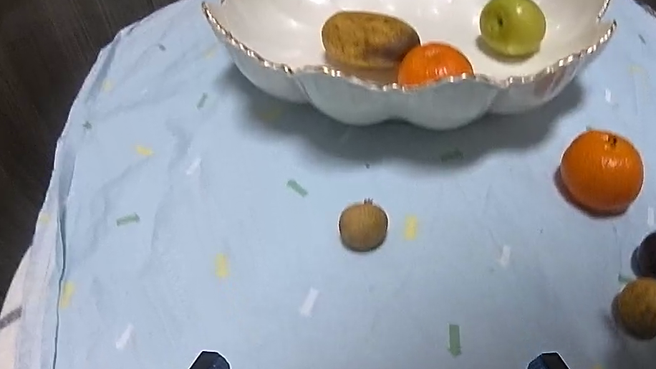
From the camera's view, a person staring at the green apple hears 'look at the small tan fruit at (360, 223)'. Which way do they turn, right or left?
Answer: left
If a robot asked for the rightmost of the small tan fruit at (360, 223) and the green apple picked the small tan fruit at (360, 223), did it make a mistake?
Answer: yes
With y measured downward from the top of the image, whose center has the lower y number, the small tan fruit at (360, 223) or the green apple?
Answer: the green apple
